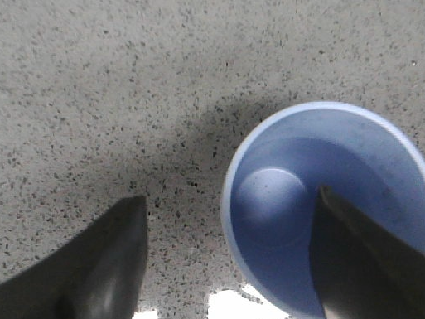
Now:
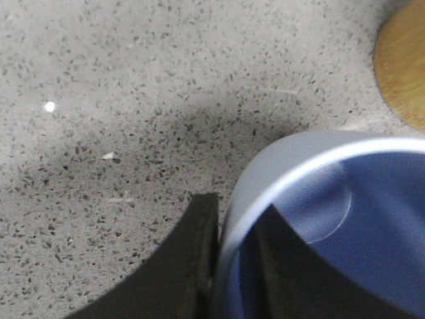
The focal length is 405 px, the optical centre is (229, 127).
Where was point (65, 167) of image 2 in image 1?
[381, 54]
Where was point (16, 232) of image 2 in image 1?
[343, 83]
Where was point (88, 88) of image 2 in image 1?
[406, 10]
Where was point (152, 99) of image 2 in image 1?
out of view
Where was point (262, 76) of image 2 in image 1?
out of view
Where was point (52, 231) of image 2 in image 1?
[364, 91]
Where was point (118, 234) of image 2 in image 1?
[404, 109]
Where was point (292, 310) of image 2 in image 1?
on the gripper
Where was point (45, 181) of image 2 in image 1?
[367, 58]
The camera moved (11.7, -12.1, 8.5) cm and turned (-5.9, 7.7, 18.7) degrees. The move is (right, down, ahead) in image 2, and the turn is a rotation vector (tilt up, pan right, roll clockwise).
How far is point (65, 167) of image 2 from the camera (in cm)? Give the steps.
Same point in image 1: (381, 54)
Lens distortion: small
Corrected for the turn = (381, 54) rotated by (5.9, -7.7, -18.7) degrees = (288, -22)
Shift in x = 288 − 65 = 223 px
Pixels from centre = 288 − 229 = 59 px
Depth = (focal length × move right − pixels from centre × move ahead) ÷ shift = (405 × 11.7 − 59 × 8.5) ÷ 223 = (4738.5 − 501.5) ÷ 223 = 4237 ÷ 223 = 19.0 cm
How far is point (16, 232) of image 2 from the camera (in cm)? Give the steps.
Same point in image 1: (343, 83)
Lens distortion: small
Corrected for the turn = (343, 83) rotated by (5.9, -7.7, -18.7) degrees = (262, 17)
Shift in x = 262 − 16 = 246 px
Pixels from centre = 262 − 229 = 33 px
Depth = (focal length × move right − pixels from centre × move ahead) ÷ shift = (405 × 11.7 − 33 × 8.5) ÷ 246 = (4738.5 − 280.5) ÷ 246 = 4458 ÷ 246 = 18.1 cm
